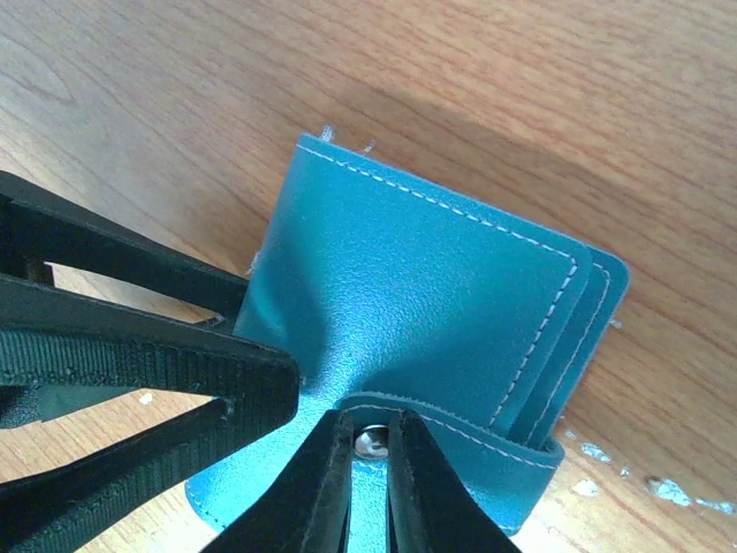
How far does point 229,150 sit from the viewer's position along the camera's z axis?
0.441 feet

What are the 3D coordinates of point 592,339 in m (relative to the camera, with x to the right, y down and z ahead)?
(0.046, 0.013, 0.091)

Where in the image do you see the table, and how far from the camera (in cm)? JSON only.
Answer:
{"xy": [173, 92], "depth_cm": 14.2}

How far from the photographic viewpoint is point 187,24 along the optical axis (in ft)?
0.451

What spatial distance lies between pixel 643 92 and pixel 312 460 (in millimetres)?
95

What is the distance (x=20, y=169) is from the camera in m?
0.176

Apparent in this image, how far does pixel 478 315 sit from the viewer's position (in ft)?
0.300

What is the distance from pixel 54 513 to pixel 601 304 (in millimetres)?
110

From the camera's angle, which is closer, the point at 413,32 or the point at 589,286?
the point at 589,286

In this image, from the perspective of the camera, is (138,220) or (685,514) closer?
(685,514)

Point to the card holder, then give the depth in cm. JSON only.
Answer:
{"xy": [403, 288], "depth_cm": 9.5}

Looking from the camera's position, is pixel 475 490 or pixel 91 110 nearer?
pixel 475 490

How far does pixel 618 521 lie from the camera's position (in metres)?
0.100

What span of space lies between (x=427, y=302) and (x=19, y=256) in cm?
9.7

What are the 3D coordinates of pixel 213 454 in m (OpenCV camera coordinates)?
(-0.032, 0.037, 0.093)

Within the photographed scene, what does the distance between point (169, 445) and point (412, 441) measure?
0.160 feet

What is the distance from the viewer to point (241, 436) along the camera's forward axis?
95 millimetres

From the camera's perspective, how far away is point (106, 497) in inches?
3.26

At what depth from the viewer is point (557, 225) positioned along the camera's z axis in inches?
3.94
